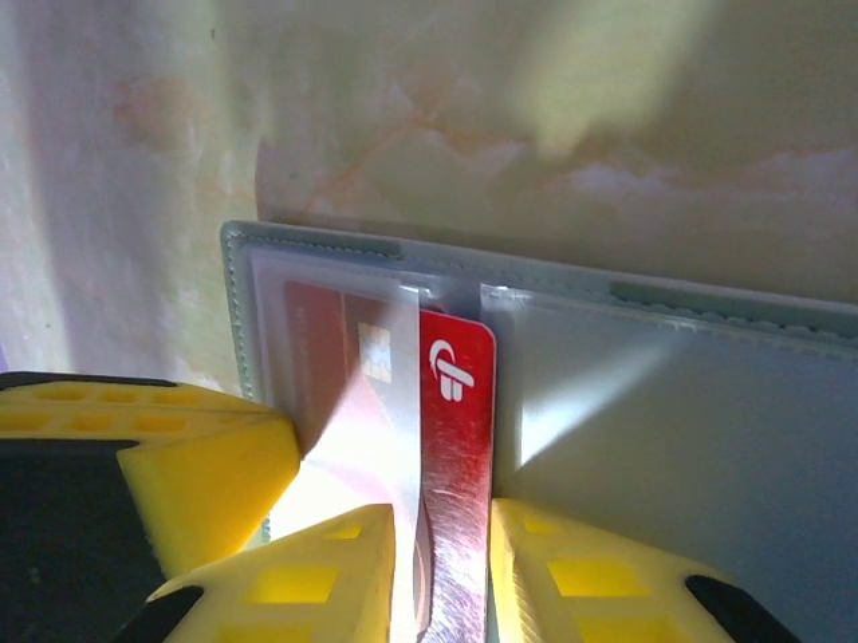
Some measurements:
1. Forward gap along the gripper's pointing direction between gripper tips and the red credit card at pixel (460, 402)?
Approx. 0.9 centimetres.
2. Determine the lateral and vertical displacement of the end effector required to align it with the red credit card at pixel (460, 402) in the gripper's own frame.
Right 0.3 centimetres, then up 2.1 centimetres.
